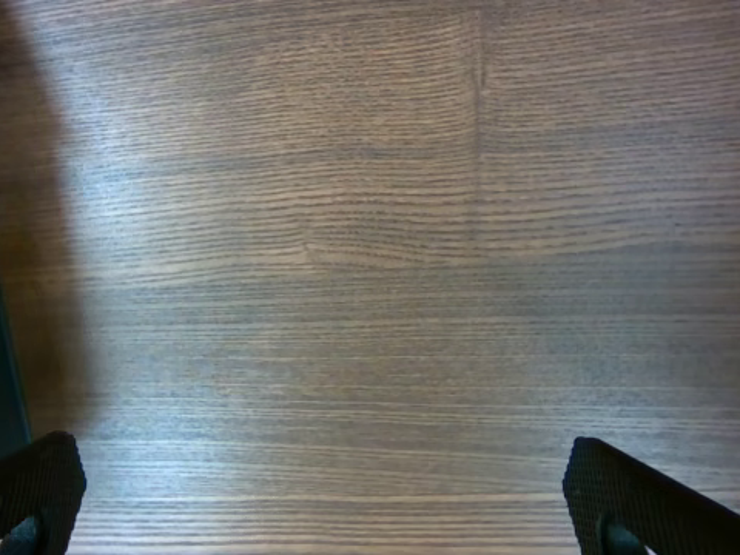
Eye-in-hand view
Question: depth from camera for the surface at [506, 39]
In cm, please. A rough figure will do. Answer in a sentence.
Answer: The surface at [506, 39] appears at a camera distance of 20cm.

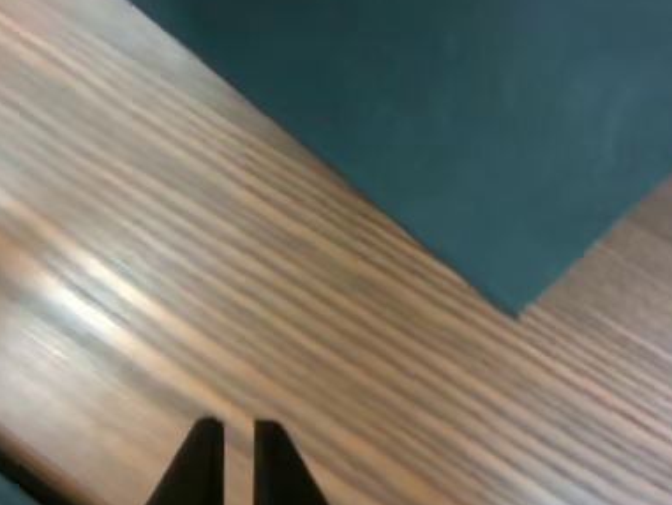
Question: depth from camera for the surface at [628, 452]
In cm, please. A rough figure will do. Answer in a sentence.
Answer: The surface at [628, 452] appears at a camera distance of 26cm.

